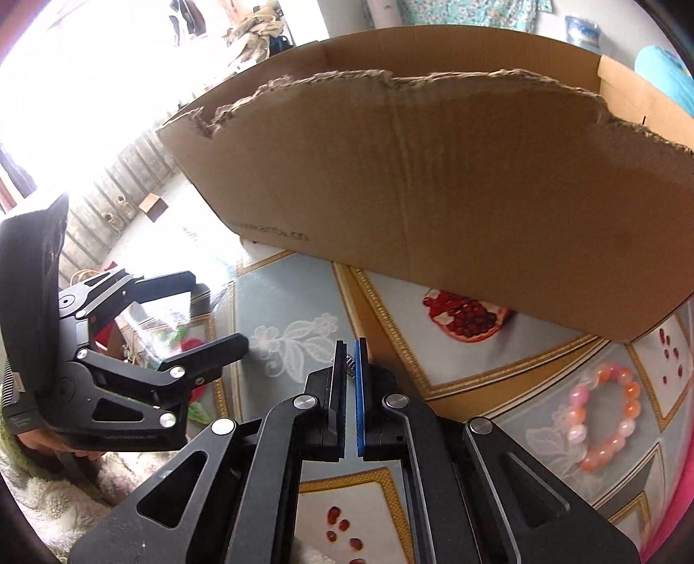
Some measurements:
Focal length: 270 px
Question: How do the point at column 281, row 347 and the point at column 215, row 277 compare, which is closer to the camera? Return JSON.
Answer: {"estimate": "point at column 281, row 347"}

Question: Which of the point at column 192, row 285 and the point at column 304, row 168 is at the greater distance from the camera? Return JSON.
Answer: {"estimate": "point at column 192, row 285"}

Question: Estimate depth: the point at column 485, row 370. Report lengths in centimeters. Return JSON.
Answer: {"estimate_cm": 11.1}

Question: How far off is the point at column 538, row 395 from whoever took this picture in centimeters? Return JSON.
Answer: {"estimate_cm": 9.6}

